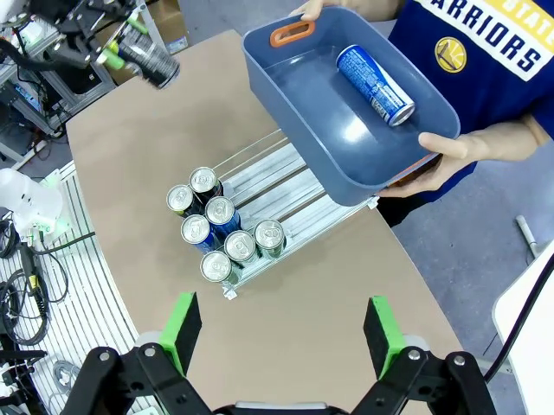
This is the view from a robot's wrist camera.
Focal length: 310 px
Please give distance of the surface at (256,180) from the blue can seen at (375,84). Answer in cm. Use a full sentence. The 3D distance between the surface at (256,180) and the blue can seen at (375,84) comes to 34.6 centimeters.
Please give distance of the surface at (501,143) from the surface at (111,317). Answer in cm. Use a full sentence. The 3D distance between the surface at (501,143) and the surface at (111,317) comes to 96.8 centimeters.
Please give distance of the surface at (184,252) from the surface at (216,135). Answer in cm. Use a full sentence. The 3D distance between the surface at (184,252) and the surface at (216,135) comes to 29.2 centimeters.
Please give distance of the surface at (108,328) from the surface at (197,90). Answer in cm. Use a full sentence. The 3D distance between the surface at (108,328) and the surface at (197,90) comes to 69.4 centimeters.
Compute the depth of the blue can seen at (375,84) in camera coordinates. Answer in cm. Use a full sentence. Measured from the camera, the blue can seen at (375,84) is 43.1 centimeters away.
Distance of the surface at (184,252) from the lens in cm? Use a full sentence. The surface at (184,252) appears at a camera distance of 65.7 centimeters.
Let me know the depth of the surface at (256,180). Answer in cm. Use a full sentence. The surface at (256,180) sits 69.1 centimeters from the camera.
